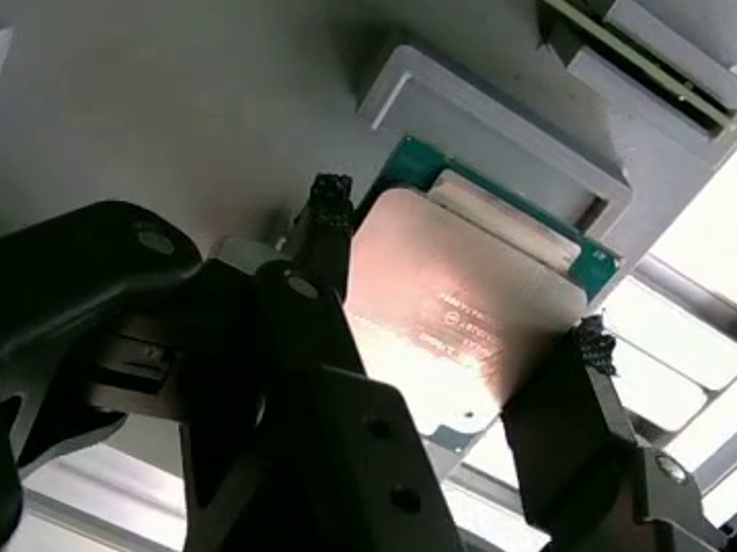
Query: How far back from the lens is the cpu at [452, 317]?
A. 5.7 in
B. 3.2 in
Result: A
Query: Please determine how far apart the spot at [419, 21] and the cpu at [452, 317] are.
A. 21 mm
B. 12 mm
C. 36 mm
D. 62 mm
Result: D
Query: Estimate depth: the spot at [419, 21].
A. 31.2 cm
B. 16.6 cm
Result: B
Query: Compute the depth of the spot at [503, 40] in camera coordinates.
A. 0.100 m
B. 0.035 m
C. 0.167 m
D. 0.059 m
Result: C
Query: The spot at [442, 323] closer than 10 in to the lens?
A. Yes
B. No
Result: A
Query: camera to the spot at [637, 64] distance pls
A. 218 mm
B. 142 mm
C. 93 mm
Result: B
